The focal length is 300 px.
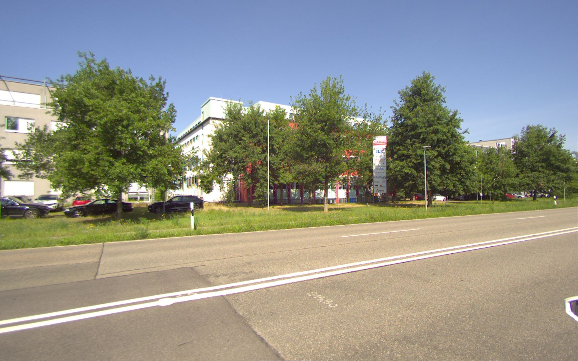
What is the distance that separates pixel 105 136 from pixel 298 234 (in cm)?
1227

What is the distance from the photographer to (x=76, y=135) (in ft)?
52.6

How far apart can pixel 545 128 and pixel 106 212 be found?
203ft

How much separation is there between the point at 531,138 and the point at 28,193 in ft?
228

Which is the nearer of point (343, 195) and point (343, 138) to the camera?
point (343, 138)

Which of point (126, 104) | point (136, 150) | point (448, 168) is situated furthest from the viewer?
point (448, 168)

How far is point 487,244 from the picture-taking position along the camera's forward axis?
7445 millimetres

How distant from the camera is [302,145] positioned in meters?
23.6

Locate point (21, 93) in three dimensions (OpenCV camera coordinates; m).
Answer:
(-30.35, -9.66, 33.36)

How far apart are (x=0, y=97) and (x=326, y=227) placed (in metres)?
40.7

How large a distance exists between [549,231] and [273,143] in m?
27.8

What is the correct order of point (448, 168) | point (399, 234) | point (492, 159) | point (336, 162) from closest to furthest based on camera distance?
1. point (399, 234)
2. point (336, 162)
3. point (448, 168)
4. point (492, 159)

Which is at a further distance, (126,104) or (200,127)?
(200,127)

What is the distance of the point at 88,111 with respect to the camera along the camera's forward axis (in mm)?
14458

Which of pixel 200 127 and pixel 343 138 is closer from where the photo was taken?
pixel 343 138

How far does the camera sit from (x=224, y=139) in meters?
35.7

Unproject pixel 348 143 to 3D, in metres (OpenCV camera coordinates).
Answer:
(4.54, -2.95, 23.35)

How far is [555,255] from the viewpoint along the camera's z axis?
254 inches

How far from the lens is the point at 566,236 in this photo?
8715 mm

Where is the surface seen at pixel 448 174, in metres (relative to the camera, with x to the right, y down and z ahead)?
(15.91, -0.84, 30.02)

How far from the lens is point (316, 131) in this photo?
71.3 feet

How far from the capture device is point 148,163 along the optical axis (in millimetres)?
16002

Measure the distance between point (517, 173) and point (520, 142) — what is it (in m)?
5.42
